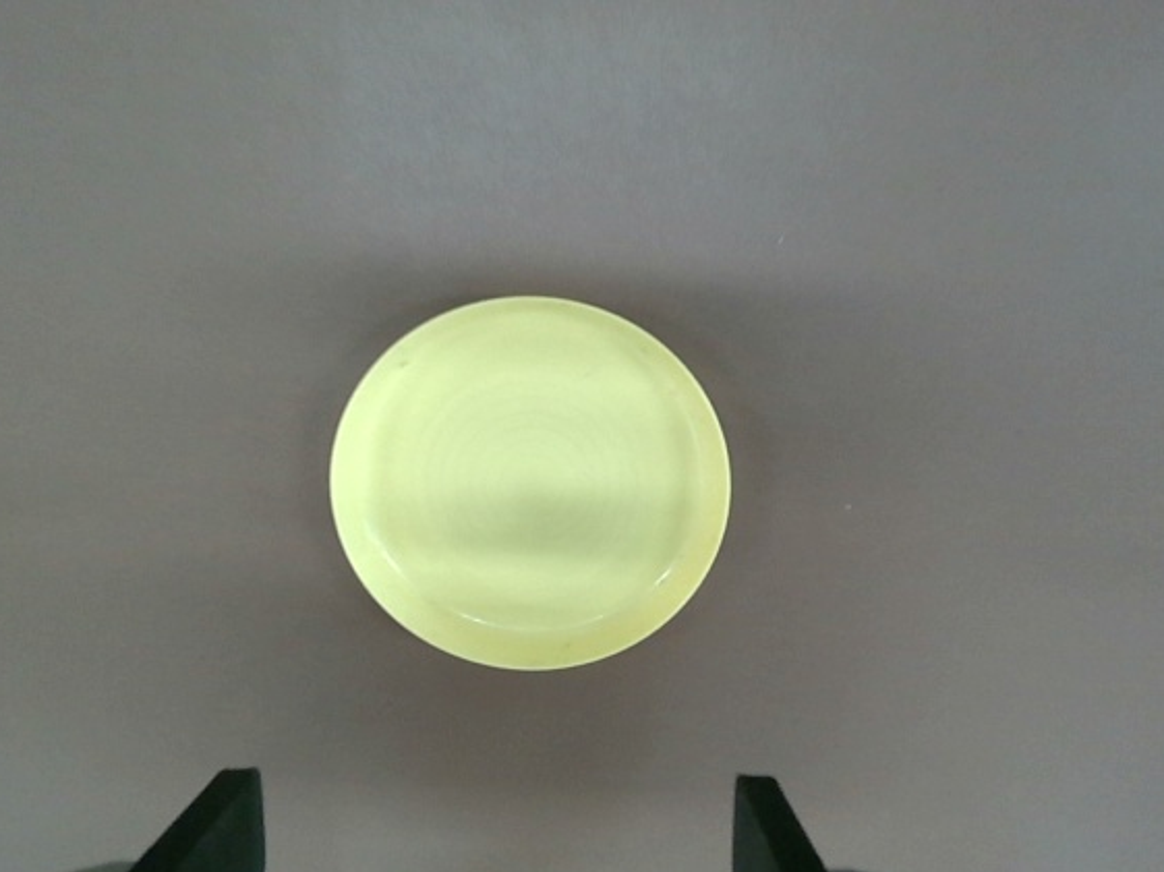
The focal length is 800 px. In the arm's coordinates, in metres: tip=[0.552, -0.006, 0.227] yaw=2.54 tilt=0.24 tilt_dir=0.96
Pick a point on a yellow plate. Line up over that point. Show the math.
Yellow plate: pixel (533, 454)
Going straight down, the gripper lands at: (531, 455)
Error right in the picture ≈ 0.001 m
Error up in the picture ≈ 0.001 m
Picture right, in the arm's axes = (cos(yaw), sin(yaw)) = (cos(2.54), sin(2.54)) = (-0.824, 0.566)
Picture up, in the arm's axes = (-sin(yaw), cos(yaw)) = (-0.566, -0.824)
Move = error right · picture right + error up · picture up = 0.001 · (-0.824, 0.566) + 0.001 · (-0.566, -0.824) = (-0.001, 0.000) m
Target = tip + move = (0.552, -0.006) + (-0.001, 0.000) = (0.551, -0.006) m
Distance to move = √((-0.001)² + 0.000²) = 0.001 m
Lined up already (within 0.02 m)? 0.001 < 0.02, so yes
